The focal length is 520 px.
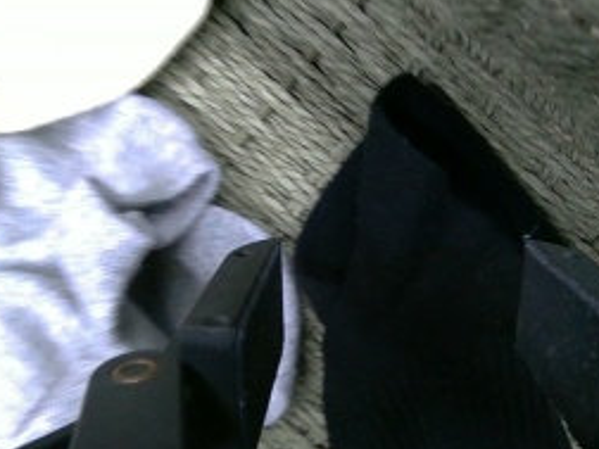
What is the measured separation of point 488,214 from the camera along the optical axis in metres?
0.133

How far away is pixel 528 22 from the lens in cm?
11.1

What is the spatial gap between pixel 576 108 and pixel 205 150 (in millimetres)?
101

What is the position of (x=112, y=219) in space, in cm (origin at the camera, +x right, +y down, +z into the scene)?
(-4.1, -0.1, 12.0)

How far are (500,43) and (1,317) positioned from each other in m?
0.147

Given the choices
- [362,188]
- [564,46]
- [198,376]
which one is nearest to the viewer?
[198,376]

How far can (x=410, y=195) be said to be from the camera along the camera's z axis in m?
0.127

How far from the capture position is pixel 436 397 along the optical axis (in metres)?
0.137

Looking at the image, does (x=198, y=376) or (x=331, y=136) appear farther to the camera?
(x=331, y=136)

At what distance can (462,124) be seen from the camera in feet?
0.469

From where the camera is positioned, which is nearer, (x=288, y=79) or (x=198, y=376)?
(x=198, y=376)

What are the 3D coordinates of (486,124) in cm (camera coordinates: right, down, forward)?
(5.5, -2.9, 14.8)

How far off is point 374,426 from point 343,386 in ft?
0.048

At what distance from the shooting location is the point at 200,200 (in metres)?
0.150

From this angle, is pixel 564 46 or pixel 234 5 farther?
pixel 234 5

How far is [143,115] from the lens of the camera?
0.153m

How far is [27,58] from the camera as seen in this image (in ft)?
0.510

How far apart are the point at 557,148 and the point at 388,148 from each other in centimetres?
5.5

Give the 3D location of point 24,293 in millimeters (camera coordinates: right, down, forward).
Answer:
(-69, 18, 137)

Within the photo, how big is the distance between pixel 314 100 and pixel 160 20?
0.048 m

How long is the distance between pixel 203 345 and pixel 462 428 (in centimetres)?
9.5

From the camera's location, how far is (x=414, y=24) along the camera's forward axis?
0.150 metres

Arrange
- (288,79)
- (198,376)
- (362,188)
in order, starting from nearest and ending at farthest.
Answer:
(198,376), (362,188), (288,79)
